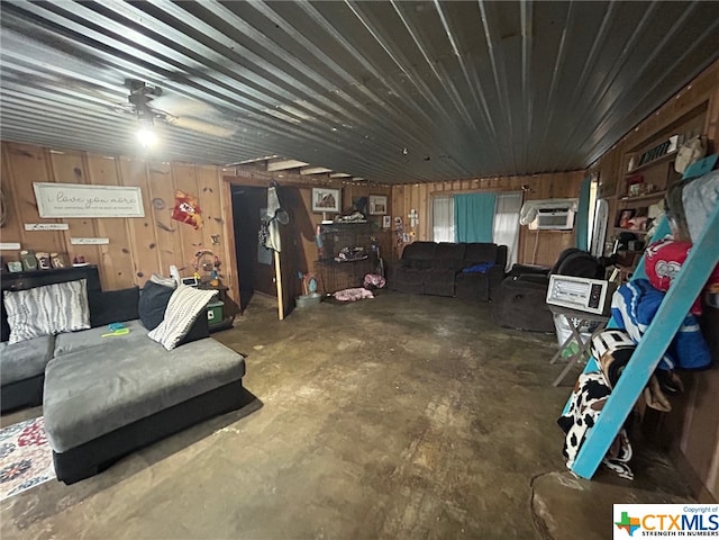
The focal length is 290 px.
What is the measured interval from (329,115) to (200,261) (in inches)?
117

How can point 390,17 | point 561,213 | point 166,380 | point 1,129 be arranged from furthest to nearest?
point 561,213, point 1,129, point 166,380, point 390,17

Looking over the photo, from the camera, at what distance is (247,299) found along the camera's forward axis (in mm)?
5570

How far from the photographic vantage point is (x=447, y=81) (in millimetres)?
1812

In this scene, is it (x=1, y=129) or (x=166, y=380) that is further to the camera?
(x=1, y=129)

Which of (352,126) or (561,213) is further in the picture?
(561,213)

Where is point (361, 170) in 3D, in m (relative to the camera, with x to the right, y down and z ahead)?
(0.03, -1.66, 4.88)

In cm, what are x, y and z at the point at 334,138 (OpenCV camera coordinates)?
(-26, -134, 301)

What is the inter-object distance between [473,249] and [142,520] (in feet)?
19.2

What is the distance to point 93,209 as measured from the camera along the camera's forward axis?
10.7 ft

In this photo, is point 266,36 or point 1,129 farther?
point 1,129

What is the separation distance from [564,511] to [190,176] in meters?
4.87

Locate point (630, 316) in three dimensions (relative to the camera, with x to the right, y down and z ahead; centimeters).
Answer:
(149, 26, 161)

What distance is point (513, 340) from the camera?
3.51 metres

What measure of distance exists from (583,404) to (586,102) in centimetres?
215

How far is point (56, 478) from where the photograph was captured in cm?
170

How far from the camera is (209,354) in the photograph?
89.5 inches

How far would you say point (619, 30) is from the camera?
1.36 metres

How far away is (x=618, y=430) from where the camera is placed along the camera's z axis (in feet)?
5.05

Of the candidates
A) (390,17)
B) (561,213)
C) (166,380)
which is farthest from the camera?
(561,213)

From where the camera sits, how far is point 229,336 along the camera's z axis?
3785 mm

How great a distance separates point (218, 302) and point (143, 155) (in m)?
1.98

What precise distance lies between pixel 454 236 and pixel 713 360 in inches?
207
